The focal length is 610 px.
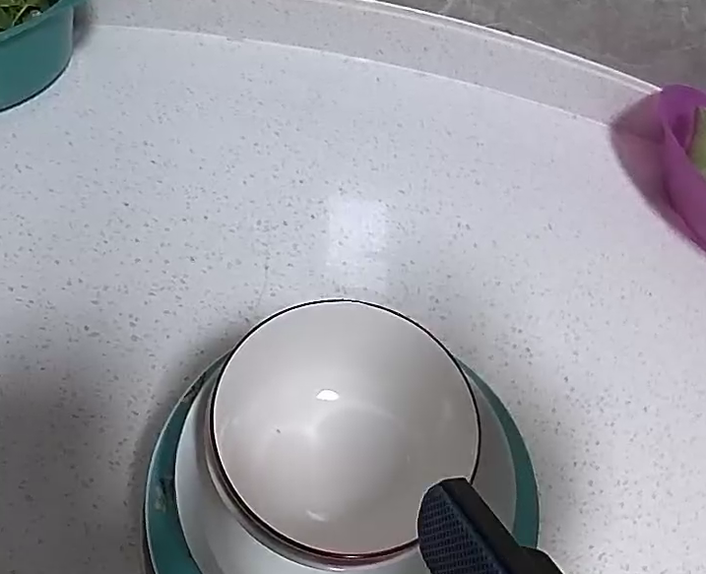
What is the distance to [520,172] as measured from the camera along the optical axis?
553 mm

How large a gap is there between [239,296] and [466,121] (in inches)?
12.19

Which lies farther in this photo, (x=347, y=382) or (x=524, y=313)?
(x=524, y=313)

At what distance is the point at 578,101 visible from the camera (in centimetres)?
62.9

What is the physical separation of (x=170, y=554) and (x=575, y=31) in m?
0.60

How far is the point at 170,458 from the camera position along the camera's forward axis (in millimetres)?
276

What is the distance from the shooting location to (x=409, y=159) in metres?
0.52

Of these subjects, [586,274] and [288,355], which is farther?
[586,274]

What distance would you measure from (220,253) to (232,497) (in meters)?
0.22

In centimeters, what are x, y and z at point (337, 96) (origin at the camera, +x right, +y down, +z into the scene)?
(-0.8, -17.4, 54.8)

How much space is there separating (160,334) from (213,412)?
14.4 cm

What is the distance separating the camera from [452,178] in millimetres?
520

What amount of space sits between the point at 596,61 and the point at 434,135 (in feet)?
0.76

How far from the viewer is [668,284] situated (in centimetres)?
53.4

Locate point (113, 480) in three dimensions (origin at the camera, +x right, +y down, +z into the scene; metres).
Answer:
(-0.126, 0.106, 0.300)

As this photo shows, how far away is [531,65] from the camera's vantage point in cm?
59.7

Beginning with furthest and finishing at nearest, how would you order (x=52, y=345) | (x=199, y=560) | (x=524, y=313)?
(x=524, y=313)
(x=52, y=345)
(x=199, y=560)

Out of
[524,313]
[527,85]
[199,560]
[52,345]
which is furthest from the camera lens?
[527,85]

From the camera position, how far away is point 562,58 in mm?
593

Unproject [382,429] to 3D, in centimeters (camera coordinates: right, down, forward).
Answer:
(1.6, 6.9, 29.8)

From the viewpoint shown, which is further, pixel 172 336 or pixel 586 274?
pixel 586 274

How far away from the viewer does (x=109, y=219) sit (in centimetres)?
40.2

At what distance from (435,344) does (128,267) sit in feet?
0.70
